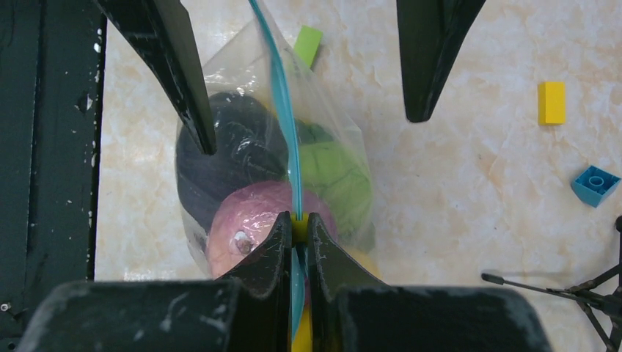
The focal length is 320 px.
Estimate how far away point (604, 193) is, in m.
0.358
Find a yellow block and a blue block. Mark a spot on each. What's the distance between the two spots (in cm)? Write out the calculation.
Yellow block: at (551, 91), depth ≈ 37.5 cm
Blue block: at (595, 185), depth ≈ 36.4 cm
Difference in the image plane ≈ 12.0 cm
Depth difference = 37.5 - 36.4 = 1.1 cm
Distance = sqrt(difference in the image plane^2 + depth difference^2) = sqrt(12.0^2 + 1.1^2) = 12.1 cm
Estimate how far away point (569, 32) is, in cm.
39.1
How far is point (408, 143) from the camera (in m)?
0.373
